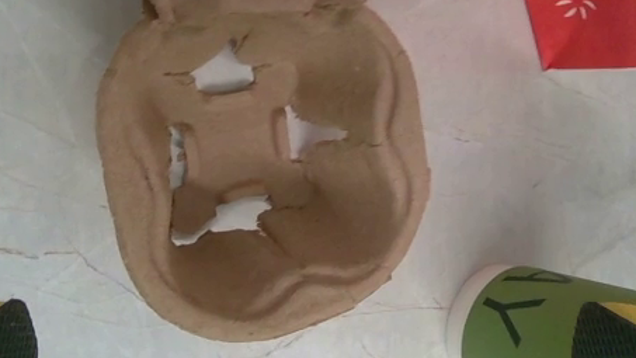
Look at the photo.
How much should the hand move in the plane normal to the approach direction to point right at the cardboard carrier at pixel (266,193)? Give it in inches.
Left by 0.5 in / down by 1.8 in.
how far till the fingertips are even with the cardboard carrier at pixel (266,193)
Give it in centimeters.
Around 11.3 cm.
